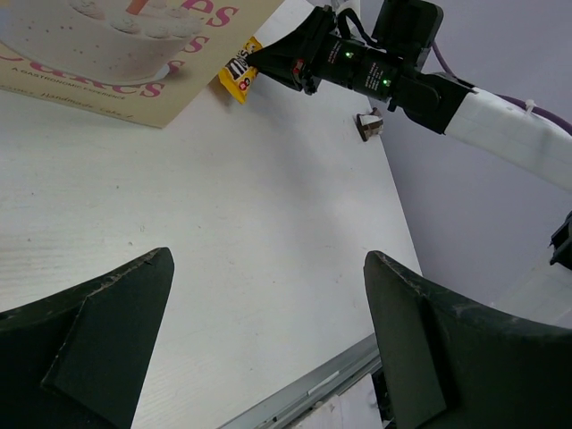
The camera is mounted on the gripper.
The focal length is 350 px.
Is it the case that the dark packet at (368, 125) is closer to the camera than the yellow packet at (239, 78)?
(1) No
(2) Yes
1
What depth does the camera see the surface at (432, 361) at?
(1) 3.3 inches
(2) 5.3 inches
1
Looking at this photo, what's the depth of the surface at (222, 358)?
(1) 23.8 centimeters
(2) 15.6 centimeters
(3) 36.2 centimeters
3
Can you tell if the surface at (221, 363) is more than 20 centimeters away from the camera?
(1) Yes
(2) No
1
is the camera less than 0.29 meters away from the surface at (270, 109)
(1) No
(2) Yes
1
